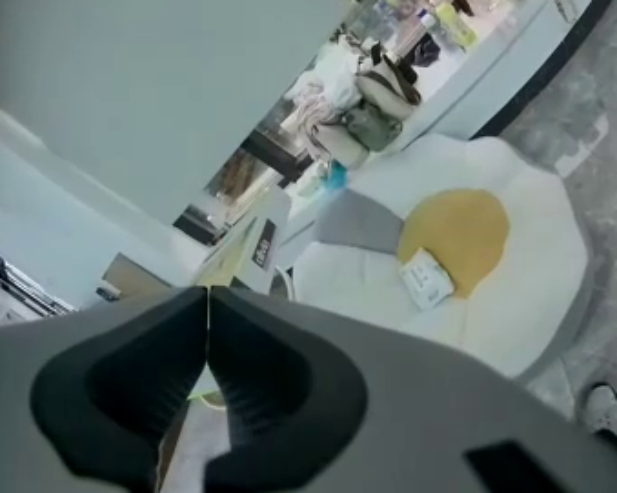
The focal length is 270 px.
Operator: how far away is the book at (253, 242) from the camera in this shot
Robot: approx. 0.226 metres
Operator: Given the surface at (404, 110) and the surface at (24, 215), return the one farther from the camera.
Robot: the surface at (24, 215)
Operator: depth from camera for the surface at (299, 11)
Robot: approx. 0.832 metres
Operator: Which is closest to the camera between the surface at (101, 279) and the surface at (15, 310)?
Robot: the surface at (101, 279)
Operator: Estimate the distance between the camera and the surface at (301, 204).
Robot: approx. 1.392 metres
